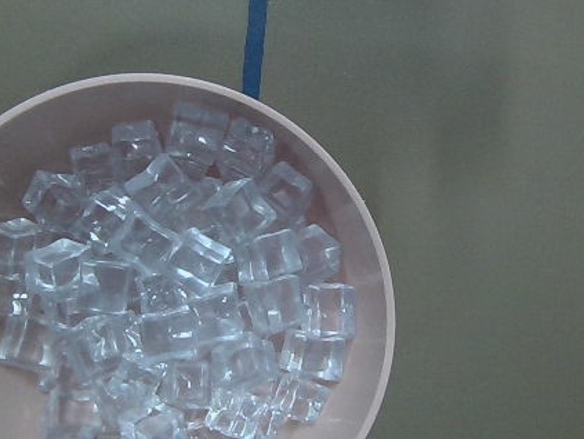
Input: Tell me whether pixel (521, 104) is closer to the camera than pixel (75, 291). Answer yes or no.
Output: No
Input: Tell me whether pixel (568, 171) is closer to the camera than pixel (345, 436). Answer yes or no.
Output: No
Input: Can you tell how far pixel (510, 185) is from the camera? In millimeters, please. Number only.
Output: 352
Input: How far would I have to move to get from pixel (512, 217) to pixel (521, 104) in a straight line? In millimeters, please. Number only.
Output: 63
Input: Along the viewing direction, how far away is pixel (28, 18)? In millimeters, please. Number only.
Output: 345
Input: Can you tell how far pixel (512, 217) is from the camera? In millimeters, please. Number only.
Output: 354
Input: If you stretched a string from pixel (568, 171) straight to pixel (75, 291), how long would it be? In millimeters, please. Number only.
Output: 267
